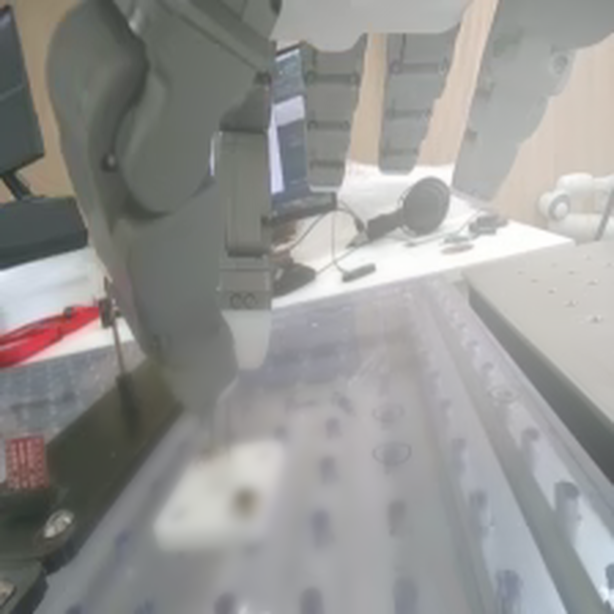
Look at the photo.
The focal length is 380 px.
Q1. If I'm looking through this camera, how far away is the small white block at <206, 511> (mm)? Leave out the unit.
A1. 131

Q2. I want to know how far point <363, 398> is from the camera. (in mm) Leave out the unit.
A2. 189

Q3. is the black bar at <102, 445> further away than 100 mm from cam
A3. Yep

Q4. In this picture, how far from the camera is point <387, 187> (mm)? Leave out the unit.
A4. 992

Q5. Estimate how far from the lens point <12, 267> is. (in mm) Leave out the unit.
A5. 1104

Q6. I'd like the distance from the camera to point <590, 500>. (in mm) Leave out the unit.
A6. 110

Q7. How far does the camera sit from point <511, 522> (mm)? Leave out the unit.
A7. 110

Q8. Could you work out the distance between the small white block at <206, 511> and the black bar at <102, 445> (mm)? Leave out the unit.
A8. 92

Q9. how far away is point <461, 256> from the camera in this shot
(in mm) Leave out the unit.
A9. 656

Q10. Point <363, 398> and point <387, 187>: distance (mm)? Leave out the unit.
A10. 865

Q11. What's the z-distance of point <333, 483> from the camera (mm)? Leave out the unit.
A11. 141

